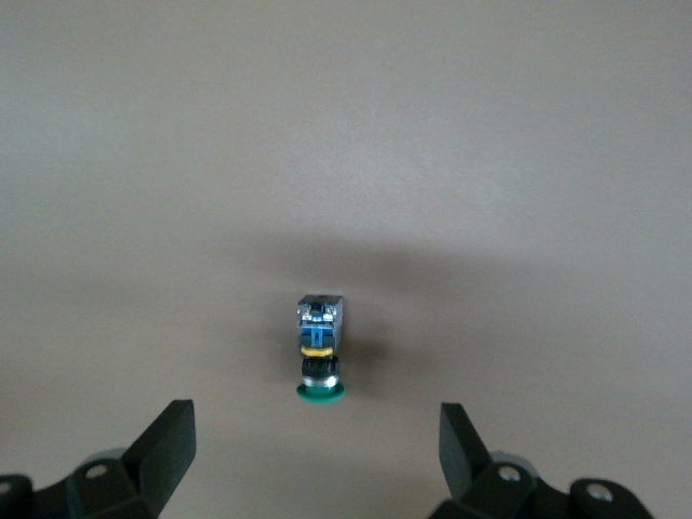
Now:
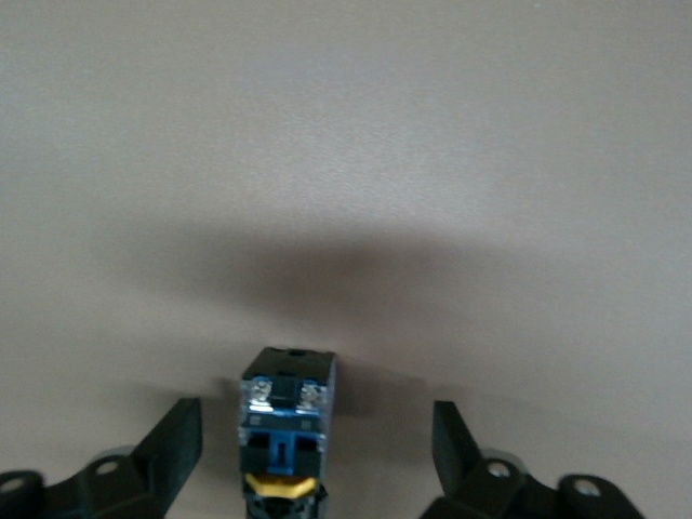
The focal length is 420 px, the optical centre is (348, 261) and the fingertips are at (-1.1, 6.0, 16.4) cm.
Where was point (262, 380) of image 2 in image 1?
[306, 305]
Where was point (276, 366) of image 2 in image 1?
[312, 300]
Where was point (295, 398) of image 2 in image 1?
[322, 313]
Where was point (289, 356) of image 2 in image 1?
[318, 297]
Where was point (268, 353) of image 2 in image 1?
[308, 296]
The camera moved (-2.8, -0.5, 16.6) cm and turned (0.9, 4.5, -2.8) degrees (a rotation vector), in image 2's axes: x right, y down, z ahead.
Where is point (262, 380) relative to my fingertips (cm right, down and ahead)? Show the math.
Match in image 1: (306, 305)
Lens distortion: small
With the camera's turn undone = (306, 305) rotated by (-0.9, -4.5, 2.8) degrees = (270, 309)
Parallax in y = 309 − 380 = -71 px
Pixels from centre = 309 − 261 = 48 px
Depth = (focal length × move down − pixels from centre × move ahead) / parallax = (420 × (-0.5) − 48 × 16.6) / (-71) = (-210 − 796.8) / (-71) = -1006.8 / (-71) = 14.2 cm
Right of the camera = (x − centre x) × depth / focal length = (262 − 348) × 14.2 / 420 = -2.9 cm
Down from the camera = (y − centre y) × depth / focal length = (380 − 261) × 14.2 / 420 = 4.0 cm
From the fingertips = (right, down, depth) − fingertips = (-2.9, 4.0, 14.2) − (-1.1, 6.0, 16.4) = (-1.8, -2.0, -2.2) cm
Between the fingers? no
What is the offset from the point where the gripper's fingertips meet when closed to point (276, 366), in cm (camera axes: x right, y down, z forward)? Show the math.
Match in image 1: (312, 300)
Lens distortion: small
With the camera's turn undone = (312, 300) rotated by (-0.9, -4.5, 2.8) degrees = (276, 304)
Parallax in y = 304 − 366 = -62 px
Pixels from centre = 304 − 261 = 43 px
Depth = (focal length × move down − pixels from centre × move ahead) / parallax = (420 × (-0.5) − 43 × 16.6) / (-62) = (-210 − 713.8) / (-62) = -923.8 / (-62) = 14.9 cm
Right of the camera = (x − centre x) × depth / focal length = (276 − 348) × 14.9 / 420 = -2.6 cm
Down from the camera = (y − centre y) × depth / focal length = (366 − 261) × 14.9 / 420 = 3.7 cm
From the fingertips = (right, down, depth) − fingertips = (-2.6, 3.7, 14.9) − (-1.1, 6.0, 16.4) = (-1.5, -2.3, -1.5) cm
Between the fingers? no
